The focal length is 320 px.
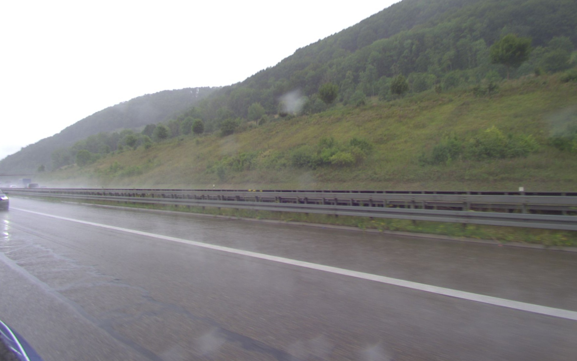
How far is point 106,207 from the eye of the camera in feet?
77.1

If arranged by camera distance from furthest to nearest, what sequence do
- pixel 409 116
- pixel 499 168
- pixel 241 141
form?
pixel 241 141 → pixel 409 116 → pixel 499 168

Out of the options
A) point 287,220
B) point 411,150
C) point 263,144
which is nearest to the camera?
point 287,220

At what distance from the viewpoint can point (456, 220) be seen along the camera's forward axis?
347 inches

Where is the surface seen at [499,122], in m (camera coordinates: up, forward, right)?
(6.36, 37.83, 23.86)

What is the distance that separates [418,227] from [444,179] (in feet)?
77.3

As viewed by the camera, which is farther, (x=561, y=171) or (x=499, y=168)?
(x=499, y=168)

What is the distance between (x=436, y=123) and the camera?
44.4 m

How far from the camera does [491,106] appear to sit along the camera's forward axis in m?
43.6

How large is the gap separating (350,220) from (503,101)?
43271mm

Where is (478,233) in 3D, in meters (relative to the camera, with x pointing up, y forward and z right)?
(-1.33, 8.62, 4.91)

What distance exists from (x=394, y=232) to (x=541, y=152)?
27800 mm

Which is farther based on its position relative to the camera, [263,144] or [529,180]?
[263,144]

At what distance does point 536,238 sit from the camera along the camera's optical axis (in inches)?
309

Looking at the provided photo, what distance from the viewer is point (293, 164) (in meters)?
44.5

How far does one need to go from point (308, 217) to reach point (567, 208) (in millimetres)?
7467

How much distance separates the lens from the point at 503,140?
1264 inches

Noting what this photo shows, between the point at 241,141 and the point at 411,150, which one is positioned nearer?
the point at 411,150

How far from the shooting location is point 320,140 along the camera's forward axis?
47524 mm

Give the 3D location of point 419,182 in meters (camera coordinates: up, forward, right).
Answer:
(-0.21, 31.63, 12.54)

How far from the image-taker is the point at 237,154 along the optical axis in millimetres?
65022

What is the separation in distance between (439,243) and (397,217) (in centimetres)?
131

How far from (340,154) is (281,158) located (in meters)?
10.6
